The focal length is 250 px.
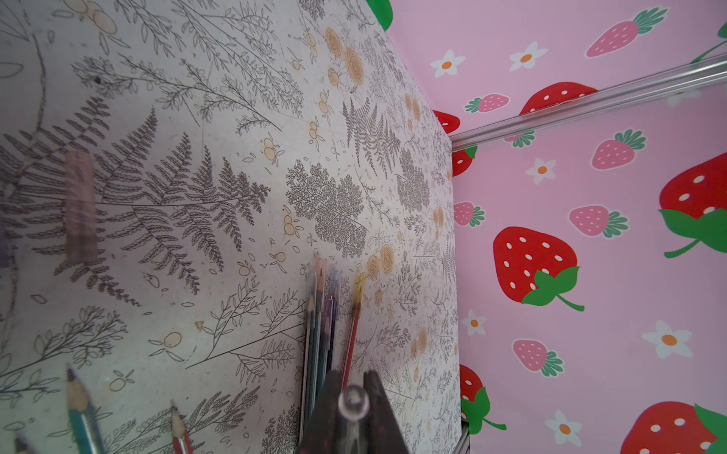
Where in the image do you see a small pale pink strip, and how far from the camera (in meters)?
(80, 207), 0.117 meters

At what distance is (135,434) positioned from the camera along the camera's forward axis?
126mm

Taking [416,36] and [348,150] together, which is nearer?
[348,150]

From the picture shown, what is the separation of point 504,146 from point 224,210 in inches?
28.66

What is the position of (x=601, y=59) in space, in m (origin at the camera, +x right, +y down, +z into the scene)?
(0.472, -0.316, 0.485)

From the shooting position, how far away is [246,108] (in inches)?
7.51

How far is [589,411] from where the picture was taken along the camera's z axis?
0.520 metres

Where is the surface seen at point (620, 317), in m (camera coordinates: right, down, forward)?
(0.534, 0.153, 0.507)

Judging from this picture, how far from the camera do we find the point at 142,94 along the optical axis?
14.0cm

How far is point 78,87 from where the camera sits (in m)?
0.120

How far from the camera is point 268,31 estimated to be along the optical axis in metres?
0.212

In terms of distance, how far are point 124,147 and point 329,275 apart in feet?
0.548

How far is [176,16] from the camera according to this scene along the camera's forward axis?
0.512 ft

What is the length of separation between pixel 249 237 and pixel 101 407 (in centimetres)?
10.8

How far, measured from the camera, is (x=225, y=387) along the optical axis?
163 mm

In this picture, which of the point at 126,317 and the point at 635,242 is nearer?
the point at 126,317

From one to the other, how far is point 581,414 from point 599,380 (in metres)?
0.078
